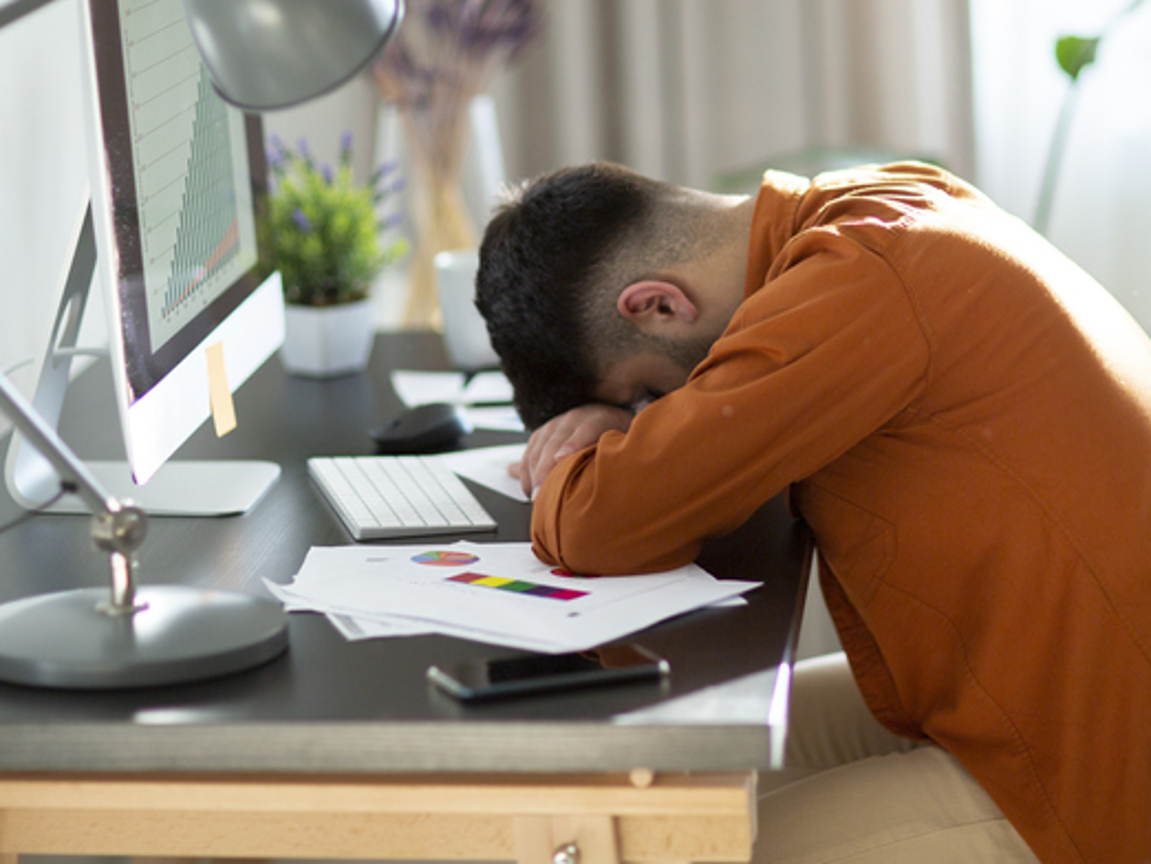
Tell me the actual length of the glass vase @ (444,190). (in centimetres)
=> 28.0
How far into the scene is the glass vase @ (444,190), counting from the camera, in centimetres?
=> 279.2
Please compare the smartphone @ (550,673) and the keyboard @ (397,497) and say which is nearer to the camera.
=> smartphone
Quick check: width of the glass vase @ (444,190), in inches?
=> 4.1
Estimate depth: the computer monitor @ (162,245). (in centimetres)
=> 167.1
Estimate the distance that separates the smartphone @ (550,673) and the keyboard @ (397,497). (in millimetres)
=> 403
